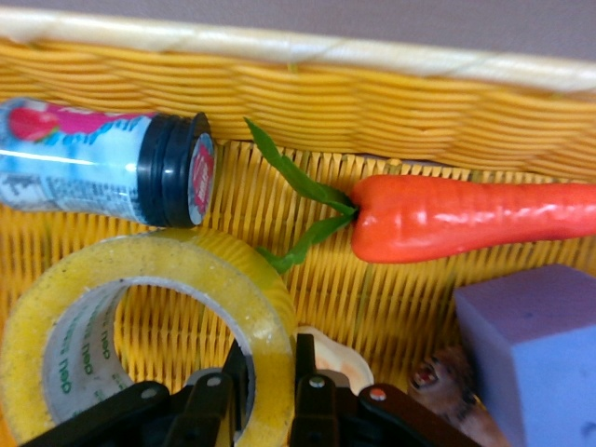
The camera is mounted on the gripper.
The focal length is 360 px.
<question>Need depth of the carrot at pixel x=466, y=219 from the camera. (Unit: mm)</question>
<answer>Roughly 158 millimeters.</answer>
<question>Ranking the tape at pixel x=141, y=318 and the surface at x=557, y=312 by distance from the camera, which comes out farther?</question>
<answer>It's the tape at pixel x=141, y=318.</answer>
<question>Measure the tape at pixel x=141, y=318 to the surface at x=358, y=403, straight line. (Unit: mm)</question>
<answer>~145 millimeters</answer>
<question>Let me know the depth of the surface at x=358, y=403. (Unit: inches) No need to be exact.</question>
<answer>The camera is 4 inches from the surface at x=358, y=403.</answer>
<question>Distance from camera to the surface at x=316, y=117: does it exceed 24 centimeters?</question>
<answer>No.</answer>
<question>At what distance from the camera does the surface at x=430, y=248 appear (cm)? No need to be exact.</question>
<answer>About 16 centimeters.</answer>
